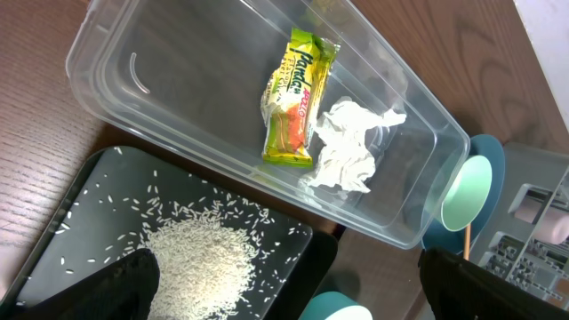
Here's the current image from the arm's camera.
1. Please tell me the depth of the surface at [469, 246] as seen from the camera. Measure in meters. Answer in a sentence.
The depth of the surface at [469, 246] is 0.481 meters.
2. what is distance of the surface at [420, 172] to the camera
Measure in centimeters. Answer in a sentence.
The z-distance from the camera to the surface at [420, 172] is 32.4 centimeters.
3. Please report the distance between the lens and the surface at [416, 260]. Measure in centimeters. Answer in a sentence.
The surface at [416, 260] sits 50.5 centimeters from the camera.
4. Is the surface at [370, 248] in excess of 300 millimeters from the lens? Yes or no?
Yes
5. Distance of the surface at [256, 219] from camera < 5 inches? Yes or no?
No
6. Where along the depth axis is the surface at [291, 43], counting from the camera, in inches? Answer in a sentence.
In camera coordinates, the surface at [291, 43] has a depth of 9.6 inches.
